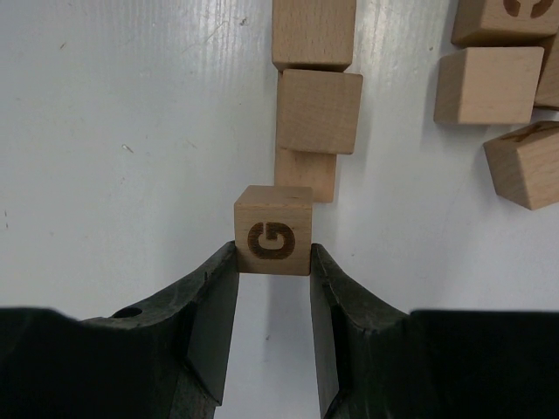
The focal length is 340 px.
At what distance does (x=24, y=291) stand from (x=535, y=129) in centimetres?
30.0

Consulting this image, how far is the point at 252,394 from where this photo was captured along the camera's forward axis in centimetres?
22.5

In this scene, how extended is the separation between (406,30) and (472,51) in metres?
0.037

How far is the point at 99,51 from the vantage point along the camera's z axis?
0.171m

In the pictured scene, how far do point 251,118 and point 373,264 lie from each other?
0.104 metres

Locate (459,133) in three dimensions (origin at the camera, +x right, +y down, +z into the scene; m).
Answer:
(0.087, -0.037, 0.171)

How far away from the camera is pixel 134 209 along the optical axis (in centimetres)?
19.4

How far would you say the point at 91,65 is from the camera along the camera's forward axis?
0.173 meters

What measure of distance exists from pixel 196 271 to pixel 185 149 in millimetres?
94

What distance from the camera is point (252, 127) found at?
6.96 inches

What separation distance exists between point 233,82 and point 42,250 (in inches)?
6.05

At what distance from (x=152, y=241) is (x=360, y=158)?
0.413 ft

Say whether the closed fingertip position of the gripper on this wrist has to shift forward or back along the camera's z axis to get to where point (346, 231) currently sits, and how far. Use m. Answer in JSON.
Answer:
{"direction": "forward", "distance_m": 0.040}

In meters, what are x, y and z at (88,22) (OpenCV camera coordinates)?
(-0.098, -0.092, 0.167)

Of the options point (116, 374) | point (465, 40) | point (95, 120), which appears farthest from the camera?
point (95, 120)

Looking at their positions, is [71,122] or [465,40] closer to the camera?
[465,40]

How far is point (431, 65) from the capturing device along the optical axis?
16.3 centimetres

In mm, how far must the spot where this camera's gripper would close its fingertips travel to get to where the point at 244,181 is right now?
52

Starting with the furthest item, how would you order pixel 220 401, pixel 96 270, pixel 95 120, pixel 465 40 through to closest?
pixel 96 270
pixel 95 120
pixel 465 40
pixel 220 401

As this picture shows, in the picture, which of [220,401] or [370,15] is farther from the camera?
[370,15]

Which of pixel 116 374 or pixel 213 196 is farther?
pixel 213 196

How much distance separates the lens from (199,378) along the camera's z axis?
0.273ft

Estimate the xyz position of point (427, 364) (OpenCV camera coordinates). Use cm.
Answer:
(1.3, 1.5, 3.2)

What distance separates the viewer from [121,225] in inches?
7.75

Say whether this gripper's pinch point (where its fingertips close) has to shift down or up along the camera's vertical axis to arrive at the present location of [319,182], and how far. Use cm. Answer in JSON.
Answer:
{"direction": "up", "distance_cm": 3.1}

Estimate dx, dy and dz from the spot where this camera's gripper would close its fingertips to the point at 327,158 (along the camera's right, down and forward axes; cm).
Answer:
(2.4, -4.2, 1.4)

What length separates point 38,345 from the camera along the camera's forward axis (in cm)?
3.5
